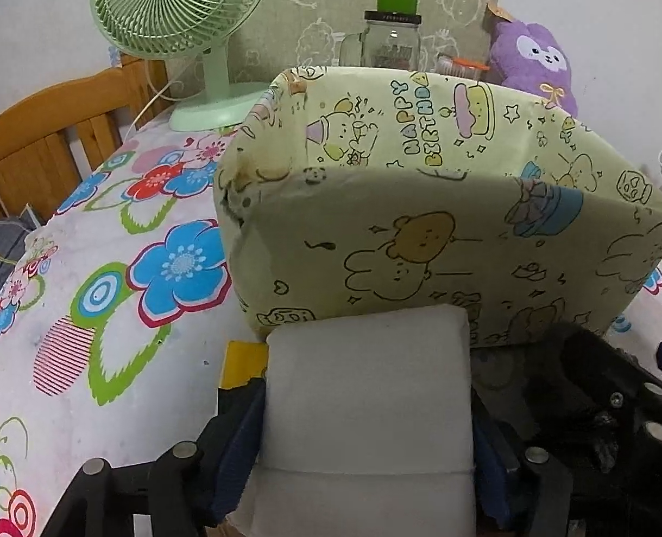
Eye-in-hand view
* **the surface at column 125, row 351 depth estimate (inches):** 6.3
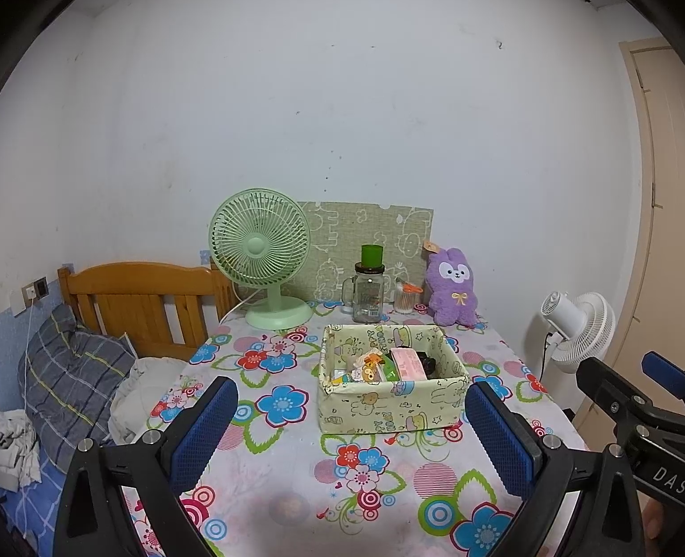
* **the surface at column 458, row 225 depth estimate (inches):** 29.0
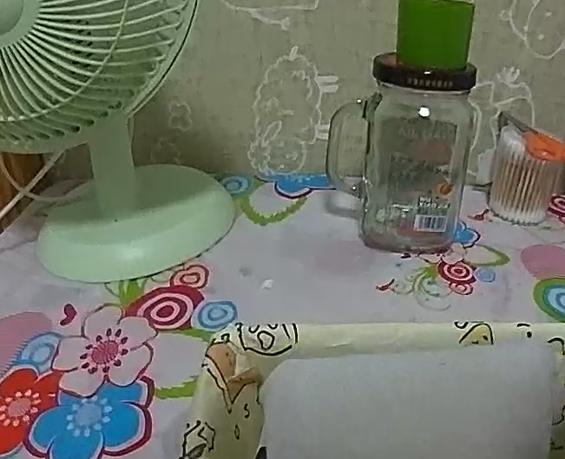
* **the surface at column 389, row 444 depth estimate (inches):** 3.3
